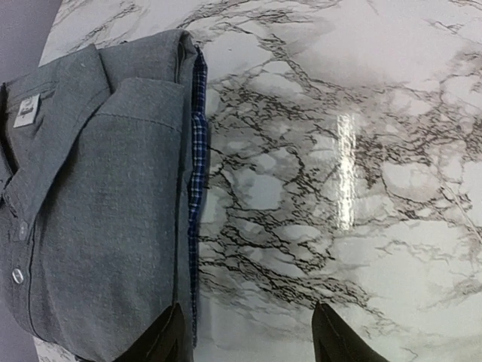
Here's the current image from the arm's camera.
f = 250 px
Which side of centre, right or left, is the only one the part of the grey shirt seen at column 94, row 176 is absent from?
Options: right | left
right

Within the frame, could more equal-width items be lined up side by side to the left of the grey shirt seen at column 94, row 176 than to its right?
Options: yes | no
no

